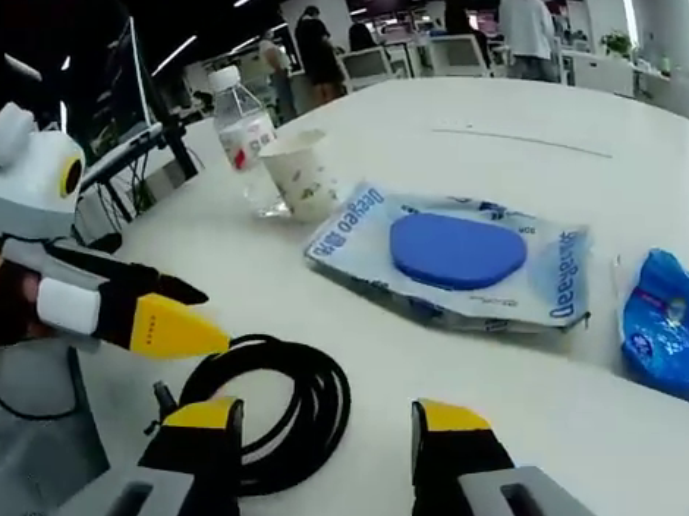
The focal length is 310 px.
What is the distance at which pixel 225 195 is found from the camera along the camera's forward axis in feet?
1.494

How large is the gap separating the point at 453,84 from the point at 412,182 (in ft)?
2.155

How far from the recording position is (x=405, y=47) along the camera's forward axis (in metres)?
2.933

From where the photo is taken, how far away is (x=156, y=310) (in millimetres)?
112

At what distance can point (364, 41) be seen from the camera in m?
2.269

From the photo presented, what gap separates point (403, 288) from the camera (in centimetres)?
19.7

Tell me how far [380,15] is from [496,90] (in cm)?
315.6

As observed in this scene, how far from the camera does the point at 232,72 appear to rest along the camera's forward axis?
10.39 inches

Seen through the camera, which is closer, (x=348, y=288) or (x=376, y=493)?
(x=376, y=493)

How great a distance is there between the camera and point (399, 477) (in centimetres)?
11.6

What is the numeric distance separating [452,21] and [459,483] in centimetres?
299.9

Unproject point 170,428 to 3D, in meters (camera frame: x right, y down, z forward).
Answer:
(-0.054, 0.054, 0.075)

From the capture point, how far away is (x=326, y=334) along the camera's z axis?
0.197m

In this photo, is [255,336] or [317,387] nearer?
[317,387]

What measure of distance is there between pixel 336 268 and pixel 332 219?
5.7 cm

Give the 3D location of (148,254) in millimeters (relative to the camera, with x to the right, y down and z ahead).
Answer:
(-273, -7, 370)

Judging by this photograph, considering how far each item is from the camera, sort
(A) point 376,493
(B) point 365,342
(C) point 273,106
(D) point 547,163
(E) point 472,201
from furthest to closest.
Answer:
(C) point 273,106, (D) point 547,163, (E) point 472,201, (B) point 365,342, (A) point 376,493

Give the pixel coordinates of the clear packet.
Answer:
(449,260)
